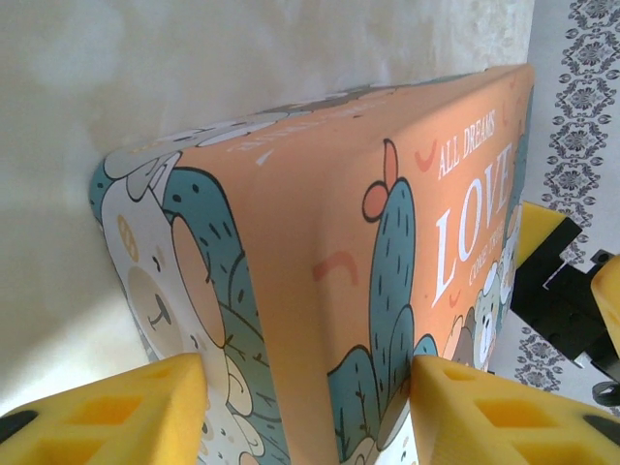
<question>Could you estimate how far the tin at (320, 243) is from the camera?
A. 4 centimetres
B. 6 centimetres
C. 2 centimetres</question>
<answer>B.</answer>
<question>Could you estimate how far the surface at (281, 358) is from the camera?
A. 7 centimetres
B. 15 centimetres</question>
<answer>A.</answer>
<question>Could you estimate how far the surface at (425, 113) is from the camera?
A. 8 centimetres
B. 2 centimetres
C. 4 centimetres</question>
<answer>A.</answer>
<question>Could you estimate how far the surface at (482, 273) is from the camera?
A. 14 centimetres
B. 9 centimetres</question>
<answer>A.</answer>
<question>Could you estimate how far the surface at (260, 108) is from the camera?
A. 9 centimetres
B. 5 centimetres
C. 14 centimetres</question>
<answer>C.</answer>
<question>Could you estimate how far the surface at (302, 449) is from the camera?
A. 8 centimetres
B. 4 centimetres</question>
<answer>A.</answer>
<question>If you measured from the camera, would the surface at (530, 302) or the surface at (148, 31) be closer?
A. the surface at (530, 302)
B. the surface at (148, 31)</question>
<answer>B.</answer>
